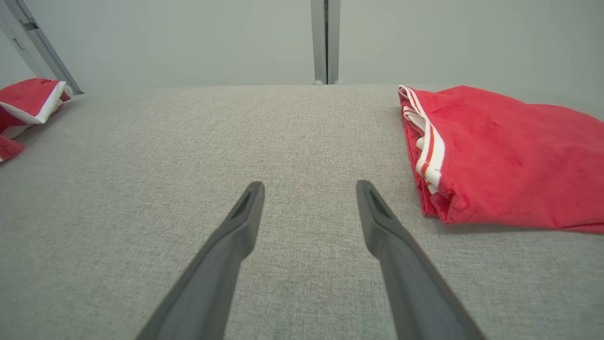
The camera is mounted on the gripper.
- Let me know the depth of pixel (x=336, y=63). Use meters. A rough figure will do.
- 0.70 meters.
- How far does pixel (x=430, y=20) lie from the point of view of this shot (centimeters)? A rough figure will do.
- 58 centimeters.
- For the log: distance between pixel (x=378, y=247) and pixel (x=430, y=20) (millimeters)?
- 713 millimeters.
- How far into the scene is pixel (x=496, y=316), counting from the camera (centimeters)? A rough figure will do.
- 13 centimeters.
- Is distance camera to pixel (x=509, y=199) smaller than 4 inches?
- No.
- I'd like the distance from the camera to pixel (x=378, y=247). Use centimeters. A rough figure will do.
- 8 centimeters.
